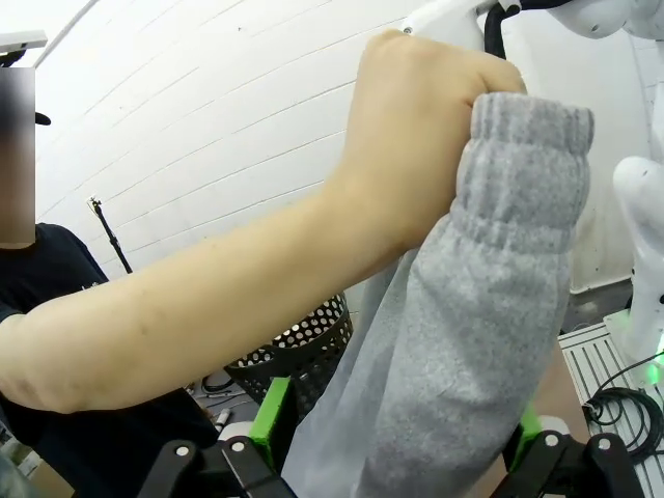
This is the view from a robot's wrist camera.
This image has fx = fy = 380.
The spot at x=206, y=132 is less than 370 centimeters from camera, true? Yep.
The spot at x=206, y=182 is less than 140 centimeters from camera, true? Nope.
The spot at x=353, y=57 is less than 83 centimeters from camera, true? Nope.
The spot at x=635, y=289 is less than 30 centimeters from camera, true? Nope.
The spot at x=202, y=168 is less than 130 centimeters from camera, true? Nope.
